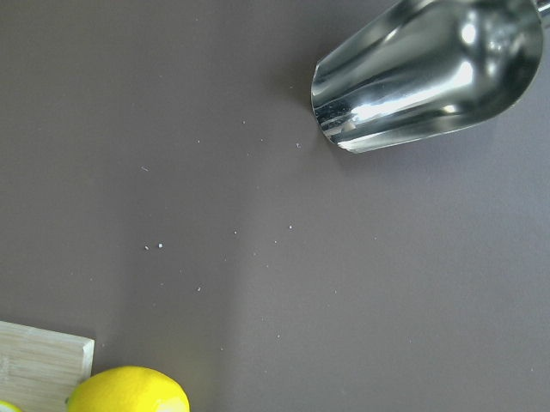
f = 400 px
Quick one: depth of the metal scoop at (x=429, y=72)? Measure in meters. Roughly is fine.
0.27 meters
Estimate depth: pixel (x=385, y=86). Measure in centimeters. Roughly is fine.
28 centimeters
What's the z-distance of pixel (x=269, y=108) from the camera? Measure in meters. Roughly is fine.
0.30 meters
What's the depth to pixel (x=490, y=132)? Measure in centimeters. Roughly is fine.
30 centimeters
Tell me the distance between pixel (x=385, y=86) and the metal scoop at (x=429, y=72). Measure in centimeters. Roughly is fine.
3 centimeters
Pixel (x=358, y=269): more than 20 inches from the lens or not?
no
